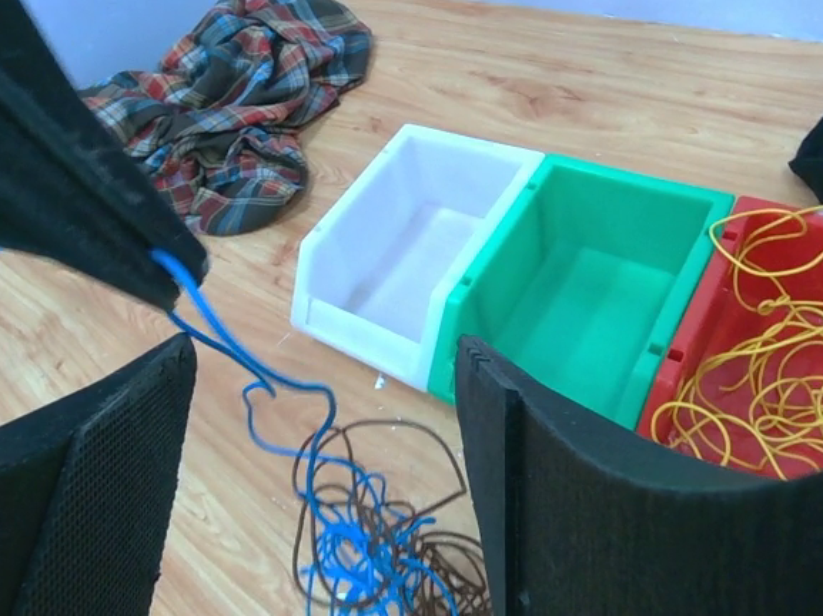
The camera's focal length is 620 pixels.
Prompt: If you cut the picture in two and binned the half with the part of the green plastic bin at (594, 274), which half, left or right, did you bin?
Response: Right

Prompt: If a hook dragged the green plastic bin at (594, 274) horizontally until it reached the nearer side edge of the picture, would it move right or left?
Response: Right

Prompt: Turning the photo upside down by flipping it top to bottom, on which side would the red plastic bin at (695, 331) appear, left or right?
Response: Right

